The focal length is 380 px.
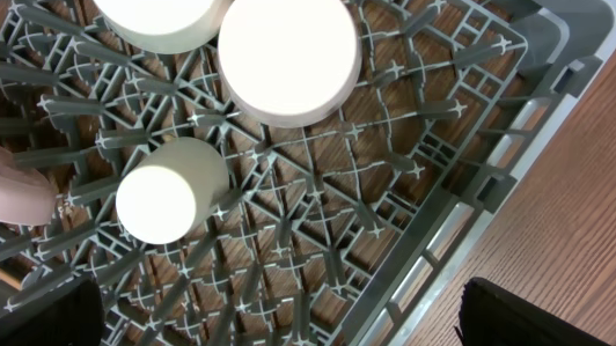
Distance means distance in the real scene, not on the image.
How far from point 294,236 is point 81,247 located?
0.212 meters

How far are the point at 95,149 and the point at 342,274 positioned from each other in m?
0.266

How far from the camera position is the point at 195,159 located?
0.289m

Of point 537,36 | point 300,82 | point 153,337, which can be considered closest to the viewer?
point 300,82

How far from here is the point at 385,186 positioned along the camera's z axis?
362mm

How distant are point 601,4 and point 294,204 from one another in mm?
271

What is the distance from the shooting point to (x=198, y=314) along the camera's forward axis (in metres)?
0.379

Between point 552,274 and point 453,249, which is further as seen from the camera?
point 552,274

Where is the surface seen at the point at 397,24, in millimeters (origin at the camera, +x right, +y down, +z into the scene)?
(82, -136, 345)

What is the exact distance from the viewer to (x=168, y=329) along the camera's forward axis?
0.377 metres

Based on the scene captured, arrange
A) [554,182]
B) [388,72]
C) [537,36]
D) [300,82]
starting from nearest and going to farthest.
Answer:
[300,82] < [388,72] < [537,36] < [554,182]

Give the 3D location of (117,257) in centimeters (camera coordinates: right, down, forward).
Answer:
(-18.9, 8.4, 36.2)

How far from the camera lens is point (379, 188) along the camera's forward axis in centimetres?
36.3

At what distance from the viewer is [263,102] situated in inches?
10.42

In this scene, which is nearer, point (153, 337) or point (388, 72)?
point (388, 72)

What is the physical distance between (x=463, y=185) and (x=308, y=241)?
147mm

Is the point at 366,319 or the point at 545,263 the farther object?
the point at 545,263

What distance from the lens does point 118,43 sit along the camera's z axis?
336 millimetres

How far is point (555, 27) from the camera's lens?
0.297 metres

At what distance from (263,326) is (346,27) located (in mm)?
295

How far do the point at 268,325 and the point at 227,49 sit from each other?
0.896 feet

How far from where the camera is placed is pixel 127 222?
0.831ft

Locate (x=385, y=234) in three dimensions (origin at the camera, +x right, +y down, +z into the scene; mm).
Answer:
(73, 59, 369)
